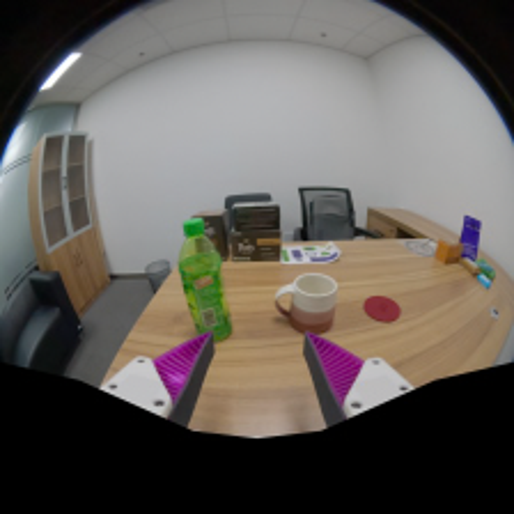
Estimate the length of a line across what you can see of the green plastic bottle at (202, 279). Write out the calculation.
True size: about 5.7 cm
Edges: (181, 283), (220, 277)
Size in pixels = sqrt((220 - 181)^2 + (283 - 277)^2) = 39 px
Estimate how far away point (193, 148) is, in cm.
160.8
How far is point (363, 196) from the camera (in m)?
1.73
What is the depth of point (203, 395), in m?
0.22
